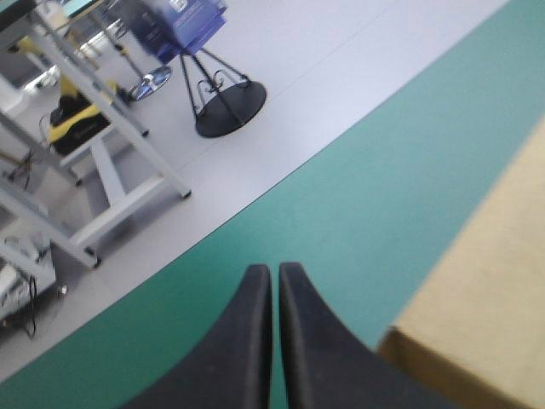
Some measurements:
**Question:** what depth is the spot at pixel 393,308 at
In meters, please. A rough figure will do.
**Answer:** Roughly 0.38m.

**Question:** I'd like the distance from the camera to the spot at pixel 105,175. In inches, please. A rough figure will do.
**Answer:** Roughly 109in.

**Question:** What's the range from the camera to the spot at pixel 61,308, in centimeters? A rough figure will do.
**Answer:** Roughly 192cm.

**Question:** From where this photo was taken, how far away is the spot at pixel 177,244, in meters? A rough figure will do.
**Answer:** Roughly 1.92m.

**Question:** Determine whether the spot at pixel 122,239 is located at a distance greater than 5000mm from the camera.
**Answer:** No.

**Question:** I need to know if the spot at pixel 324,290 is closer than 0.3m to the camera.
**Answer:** No.

